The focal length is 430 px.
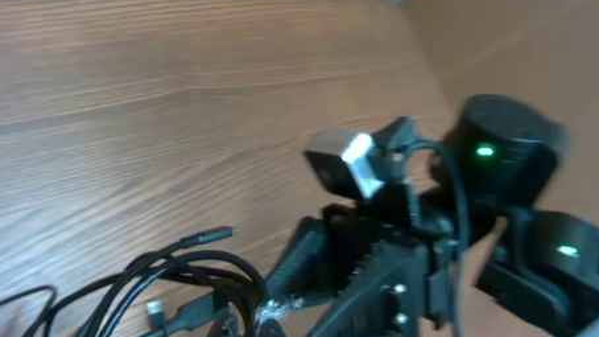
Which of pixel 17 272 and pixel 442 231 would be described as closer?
pixel 442 231

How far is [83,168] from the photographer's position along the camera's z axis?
44.1 cm

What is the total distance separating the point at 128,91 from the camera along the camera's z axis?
510 millimetres

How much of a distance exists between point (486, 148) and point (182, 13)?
18.87 inches

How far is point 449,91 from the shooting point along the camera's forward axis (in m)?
1.03

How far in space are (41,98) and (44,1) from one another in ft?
0.43

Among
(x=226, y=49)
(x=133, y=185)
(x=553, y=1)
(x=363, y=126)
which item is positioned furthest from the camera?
(x=553, y=1)

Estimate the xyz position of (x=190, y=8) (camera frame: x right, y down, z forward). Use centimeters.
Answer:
(-16.1, -23.5, 62.6)

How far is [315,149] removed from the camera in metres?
0.28

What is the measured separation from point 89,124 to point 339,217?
0.32m

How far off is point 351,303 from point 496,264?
0.13 m

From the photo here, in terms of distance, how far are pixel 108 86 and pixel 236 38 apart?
236mm

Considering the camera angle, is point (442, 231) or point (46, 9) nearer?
point (442, 231)

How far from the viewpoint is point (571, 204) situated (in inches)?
35.80

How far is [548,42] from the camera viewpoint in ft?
2.91

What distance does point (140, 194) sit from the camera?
0.47m

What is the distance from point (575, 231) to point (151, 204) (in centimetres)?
39.6

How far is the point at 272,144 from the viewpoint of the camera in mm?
630

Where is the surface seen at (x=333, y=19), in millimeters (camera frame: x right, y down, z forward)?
(63, -289, 854)

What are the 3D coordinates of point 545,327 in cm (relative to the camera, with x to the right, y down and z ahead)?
(16.6, 10.8, 30.4)

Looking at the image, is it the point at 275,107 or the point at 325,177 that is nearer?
the point at 325,177

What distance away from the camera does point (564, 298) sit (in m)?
0.29

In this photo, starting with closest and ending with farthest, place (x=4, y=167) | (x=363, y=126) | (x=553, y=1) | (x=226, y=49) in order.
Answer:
1. (x=4, y=167)
2. (x=226, y=49)
3. (x=363, y=126)
4. (x=553, y=1)
